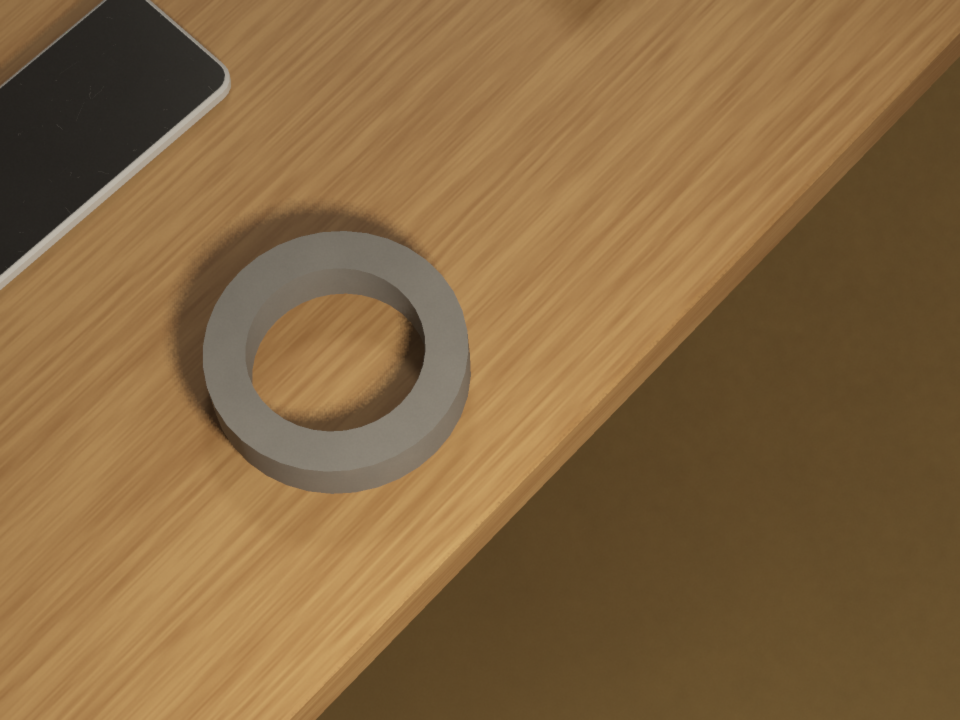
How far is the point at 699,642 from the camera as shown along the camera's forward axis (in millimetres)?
2007

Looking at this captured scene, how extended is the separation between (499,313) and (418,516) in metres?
0.100

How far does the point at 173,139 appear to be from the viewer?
1183mm

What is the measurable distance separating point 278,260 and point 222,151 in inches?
3.08

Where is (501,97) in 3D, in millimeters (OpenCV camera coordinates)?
(10, -118, 1189)

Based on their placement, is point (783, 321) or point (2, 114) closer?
point (2, 114)

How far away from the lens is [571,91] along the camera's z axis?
1189mm

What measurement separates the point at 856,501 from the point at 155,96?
0.994 metres

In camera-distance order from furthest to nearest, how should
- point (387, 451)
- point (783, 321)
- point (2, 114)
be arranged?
point (783, 321) > point (2, 114) > point (387, 451)

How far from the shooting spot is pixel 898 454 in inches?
81.33

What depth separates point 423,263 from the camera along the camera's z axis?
3.699 feet

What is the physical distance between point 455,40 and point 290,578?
0.268 m

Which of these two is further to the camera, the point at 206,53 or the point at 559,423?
the point at 206,53

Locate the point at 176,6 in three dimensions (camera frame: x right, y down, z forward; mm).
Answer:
(-140, -162, 1217)

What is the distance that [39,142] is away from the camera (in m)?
1.179

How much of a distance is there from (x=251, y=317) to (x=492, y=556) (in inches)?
37.22

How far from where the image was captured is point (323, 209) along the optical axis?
1168 mm

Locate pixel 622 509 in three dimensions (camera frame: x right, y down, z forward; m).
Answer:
(0.111, 0.116, 2.056)

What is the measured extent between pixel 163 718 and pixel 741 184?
342mm

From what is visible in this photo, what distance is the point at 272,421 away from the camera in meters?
1.099

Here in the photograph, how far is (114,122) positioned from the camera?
1.182 meters

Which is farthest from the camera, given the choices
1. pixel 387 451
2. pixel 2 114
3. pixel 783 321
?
pixel 783 321
